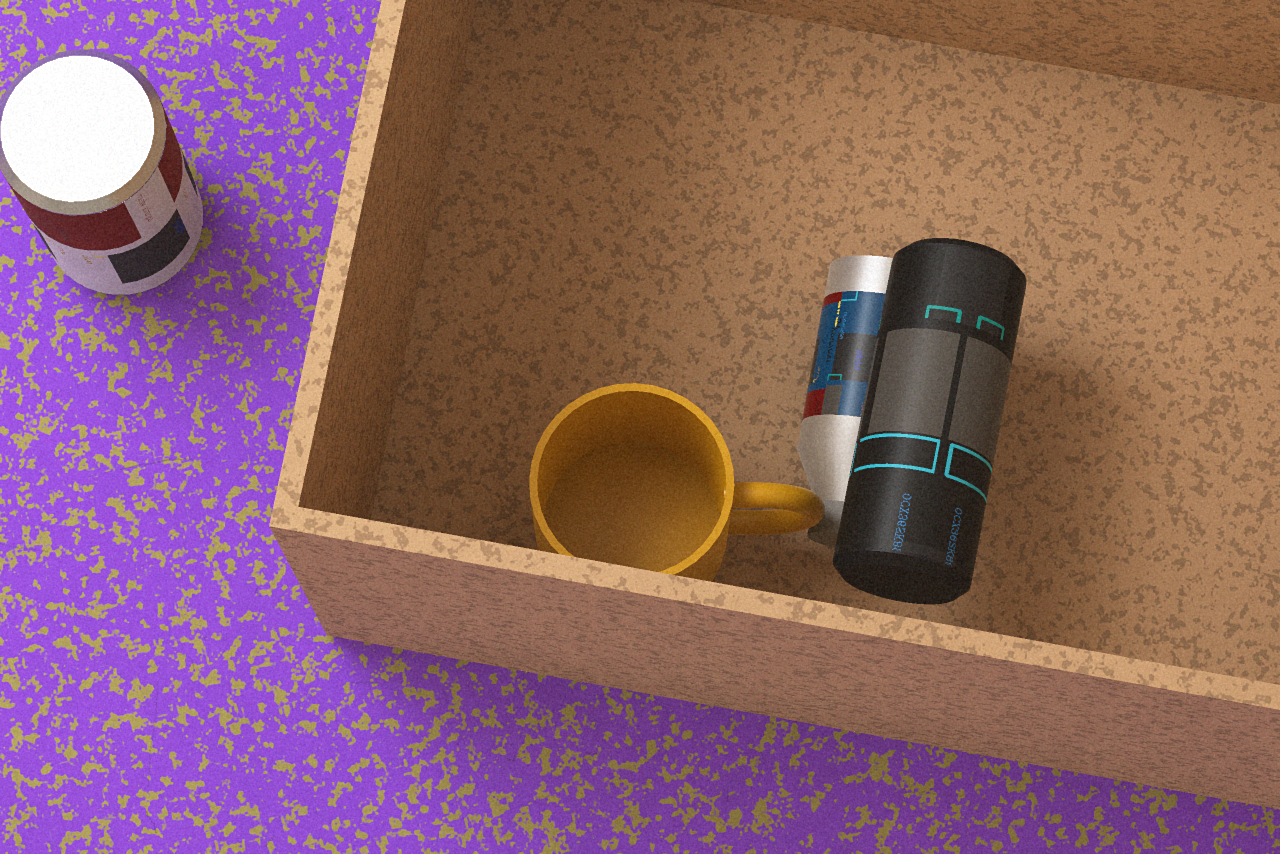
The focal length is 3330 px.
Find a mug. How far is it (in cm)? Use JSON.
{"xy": [650, 485], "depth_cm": 135.0}
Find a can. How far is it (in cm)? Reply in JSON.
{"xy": [930, 422], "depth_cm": 125.5}
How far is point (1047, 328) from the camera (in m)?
1.369
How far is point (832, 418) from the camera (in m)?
1.313
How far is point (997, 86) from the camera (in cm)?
139.3
